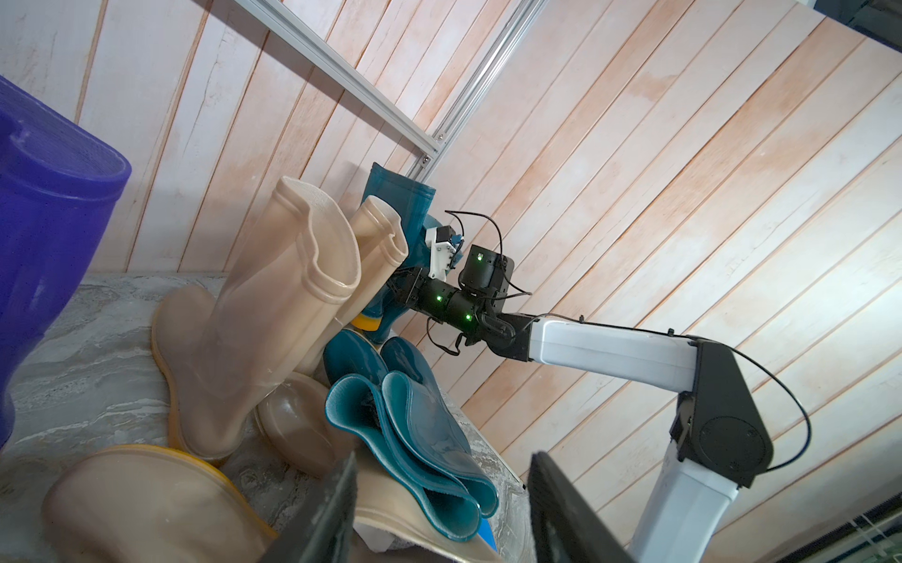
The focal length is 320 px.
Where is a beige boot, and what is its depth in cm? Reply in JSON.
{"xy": [229, 345], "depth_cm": 28.3}
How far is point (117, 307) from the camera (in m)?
0.385
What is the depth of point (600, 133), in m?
0.652
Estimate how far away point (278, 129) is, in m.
0.485
